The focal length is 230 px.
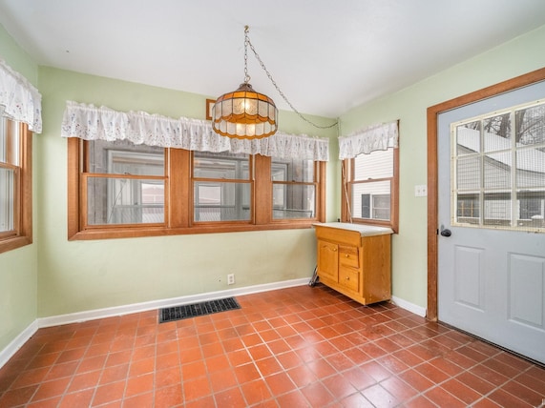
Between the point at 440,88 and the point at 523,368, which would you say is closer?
the point at 523,368

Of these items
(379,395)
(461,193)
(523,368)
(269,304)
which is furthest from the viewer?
(269,304)

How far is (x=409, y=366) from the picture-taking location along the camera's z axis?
1.75m

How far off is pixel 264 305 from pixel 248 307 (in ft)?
0.63

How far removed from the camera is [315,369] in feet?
5.54

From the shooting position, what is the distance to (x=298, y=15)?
5.31 ft

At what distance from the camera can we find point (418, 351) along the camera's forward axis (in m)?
1.94

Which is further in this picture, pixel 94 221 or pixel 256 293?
pixel 256 293

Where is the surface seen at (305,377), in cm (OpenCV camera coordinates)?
(22, 120, 161)

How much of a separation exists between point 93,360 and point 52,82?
2.55m

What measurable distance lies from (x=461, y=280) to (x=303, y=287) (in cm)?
174

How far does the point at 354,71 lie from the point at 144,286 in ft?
10.4

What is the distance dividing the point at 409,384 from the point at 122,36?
3.27 metres

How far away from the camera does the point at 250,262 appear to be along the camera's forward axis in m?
3.03

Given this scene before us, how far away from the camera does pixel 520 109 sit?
1934 millimetres

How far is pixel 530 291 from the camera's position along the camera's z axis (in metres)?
1.89

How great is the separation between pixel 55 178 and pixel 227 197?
1.78 metres

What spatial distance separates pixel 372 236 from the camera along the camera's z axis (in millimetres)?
2713

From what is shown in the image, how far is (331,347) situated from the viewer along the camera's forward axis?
1953 millimetres

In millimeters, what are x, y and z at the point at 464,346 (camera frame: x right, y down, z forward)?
(1596, 1198, 2041)

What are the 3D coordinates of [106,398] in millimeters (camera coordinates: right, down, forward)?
(-1019, 1193, 1355)

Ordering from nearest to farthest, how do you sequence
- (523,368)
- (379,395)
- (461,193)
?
(379,395), (523,368), (461,193)
